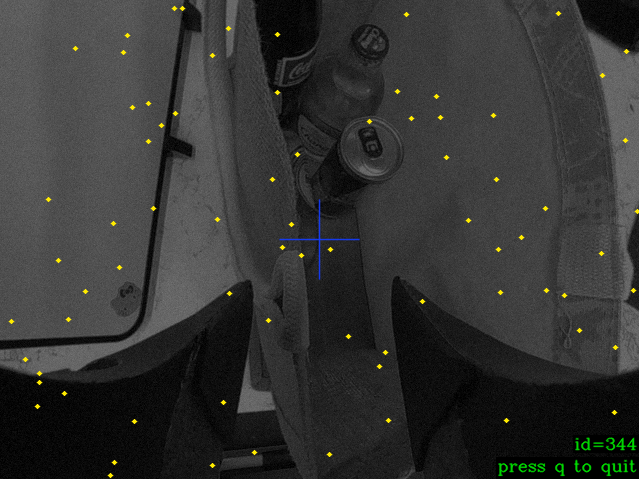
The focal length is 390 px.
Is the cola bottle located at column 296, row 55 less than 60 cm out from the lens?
yes
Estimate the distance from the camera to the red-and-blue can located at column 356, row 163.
Estimated at 28.6 cm.
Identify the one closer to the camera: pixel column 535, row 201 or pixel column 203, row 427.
pixel column 203, row 427
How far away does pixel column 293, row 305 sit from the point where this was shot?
Around 14.2 cm.
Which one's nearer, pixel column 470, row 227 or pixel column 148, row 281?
Pixel column 470, row 227, it seems.
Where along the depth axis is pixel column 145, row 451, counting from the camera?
Close to 6.5 cm.
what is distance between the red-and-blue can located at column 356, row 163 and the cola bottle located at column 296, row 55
roughly 8.7 cm
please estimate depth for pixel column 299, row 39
It's roughly 26.2 cm from the lens.
